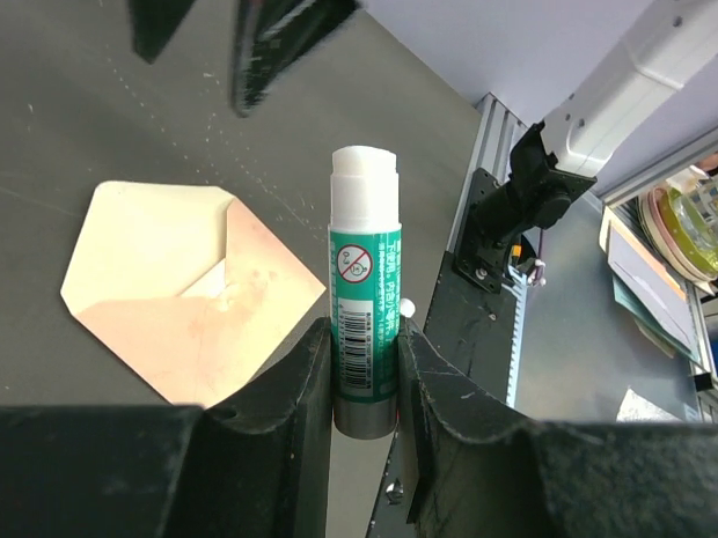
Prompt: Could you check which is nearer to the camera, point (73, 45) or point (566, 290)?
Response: point (73, 45)

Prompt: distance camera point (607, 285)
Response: 0.707 m

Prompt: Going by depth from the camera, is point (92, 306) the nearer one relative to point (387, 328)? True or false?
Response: false

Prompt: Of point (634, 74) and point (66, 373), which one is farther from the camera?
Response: point (634, 74)

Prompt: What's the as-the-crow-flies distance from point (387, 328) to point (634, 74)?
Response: 0.366 m

